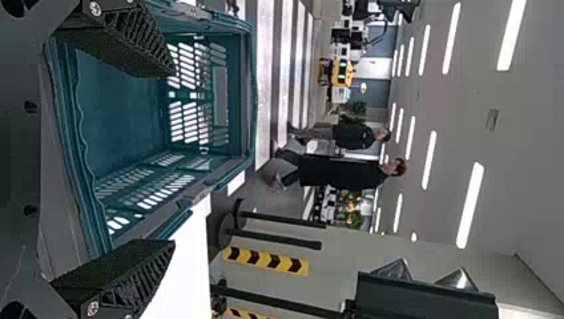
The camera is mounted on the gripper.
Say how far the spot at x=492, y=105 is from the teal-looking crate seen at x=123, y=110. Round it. 4.3 m
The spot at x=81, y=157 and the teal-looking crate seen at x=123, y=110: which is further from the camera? The teal-looking crate seen at x=123, y=110
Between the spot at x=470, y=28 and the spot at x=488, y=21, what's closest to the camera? The spot at x=488, y=21
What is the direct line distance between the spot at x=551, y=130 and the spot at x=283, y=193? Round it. 3.5 m
